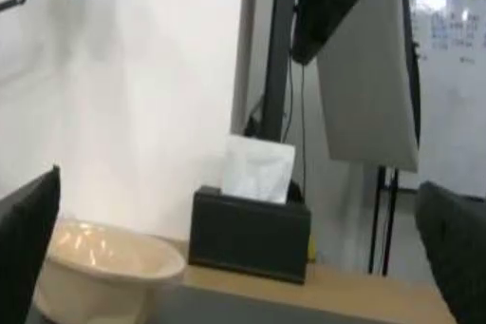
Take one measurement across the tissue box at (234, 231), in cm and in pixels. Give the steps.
Actual size ≈ 19.9 cm
Endpoints: (191, 223), (307, 245)
Size in the image = sqrt((307 - 191)^2 + (245 - 223)^2) = 118 px
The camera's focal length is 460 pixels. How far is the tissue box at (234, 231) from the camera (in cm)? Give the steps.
Depth = focal length * actual size / size in the image = 460 * 19.9 / 118 = 77.6 cm
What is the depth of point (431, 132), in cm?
268.8
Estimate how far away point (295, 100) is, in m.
3.08
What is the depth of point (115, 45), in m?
0.97
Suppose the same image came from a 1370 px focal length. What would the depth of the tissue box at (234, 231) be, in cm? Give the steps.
Depth = focal length * actual size / size in the image = 1370 * 19.9 / 118 = 231.0 cm
